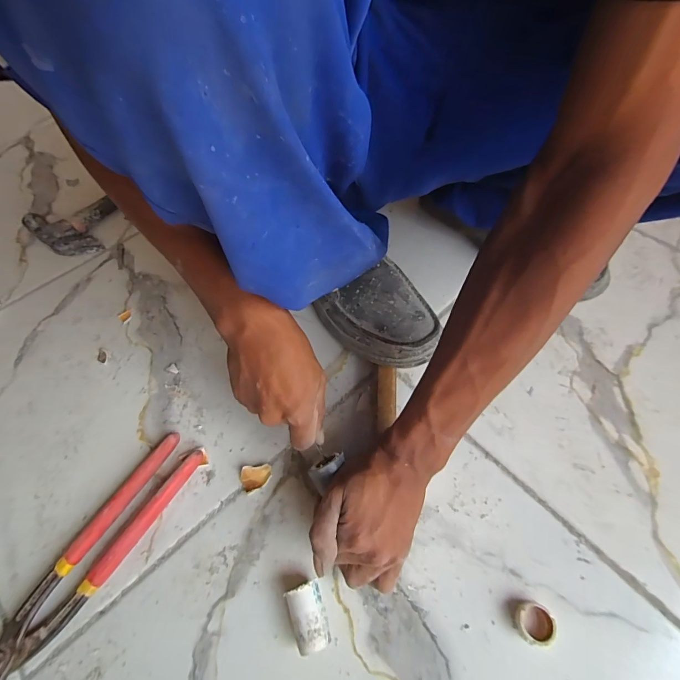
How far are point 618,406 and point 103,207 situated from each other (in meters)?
0.717

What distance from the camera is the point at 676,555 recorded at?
309mm

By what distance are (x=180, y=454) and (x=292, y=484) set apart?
4.63 inches

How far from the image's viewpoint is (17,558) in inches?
12.90

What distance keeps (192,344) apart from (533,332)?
1.193 ft

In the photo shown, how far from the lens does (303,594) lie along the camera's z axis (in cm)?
28.5

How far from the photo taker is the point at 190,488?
355 millimetres

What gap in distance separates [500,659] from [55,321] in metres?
0.579

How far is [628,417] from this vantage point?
37.3 centimetres

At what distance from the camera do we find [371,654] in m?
0.285

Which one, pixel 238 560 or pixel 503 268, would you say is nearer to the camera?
pixel 503 268

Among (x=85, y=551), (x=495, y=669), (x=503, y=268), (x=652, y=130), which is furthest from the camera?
(x=85, y=551)

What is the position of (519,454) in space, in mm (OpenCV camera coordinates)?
(176, 112, 360)

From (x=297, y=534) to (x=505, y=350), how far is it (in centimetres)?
24.1

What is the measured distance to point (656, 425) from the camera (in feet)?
1.207

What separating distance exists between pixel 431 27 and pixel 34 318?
530mm

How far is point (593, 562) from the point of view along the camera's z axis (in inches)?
12.19

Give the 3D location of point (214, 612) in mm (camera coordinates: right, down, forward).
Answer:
(-103, 225, 302)

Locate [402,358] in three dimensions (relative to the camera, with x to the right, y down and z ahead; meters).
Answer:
(0.064, 0.019, 0.373)

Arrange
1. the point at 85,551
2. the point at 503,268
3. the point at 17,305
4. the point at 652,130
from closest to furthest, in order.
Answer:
the point at 652,130
the point at 503,268
the point at 85,551
the point at 17,305

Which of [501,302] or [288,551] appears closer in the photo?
[501,302]

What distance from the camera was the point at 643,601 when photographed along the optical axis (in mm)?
295

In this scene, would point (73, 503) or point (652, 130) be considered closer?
point (652, 130)
